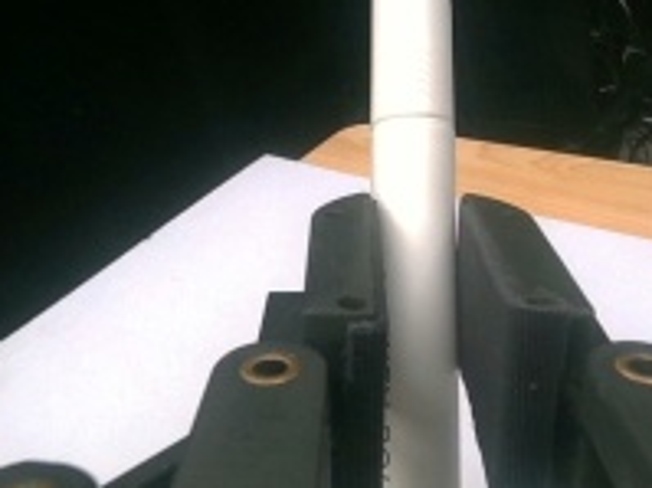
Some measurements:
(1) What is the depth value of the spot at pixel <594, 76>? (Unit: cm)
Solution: 160.6 cm
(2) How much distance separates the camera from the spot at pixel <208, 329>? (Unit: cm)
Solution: 41.9 cm
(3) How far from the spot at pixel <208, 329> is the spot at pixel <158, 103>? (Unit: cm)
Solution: 66.0 cm
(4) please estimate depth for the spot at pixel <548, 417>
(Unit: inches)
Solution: 2.9 in
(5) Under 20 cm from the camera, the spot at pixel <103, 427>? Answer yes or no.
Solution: no
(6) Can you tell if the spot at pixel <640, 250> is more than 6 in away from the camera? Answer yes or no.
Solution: yes
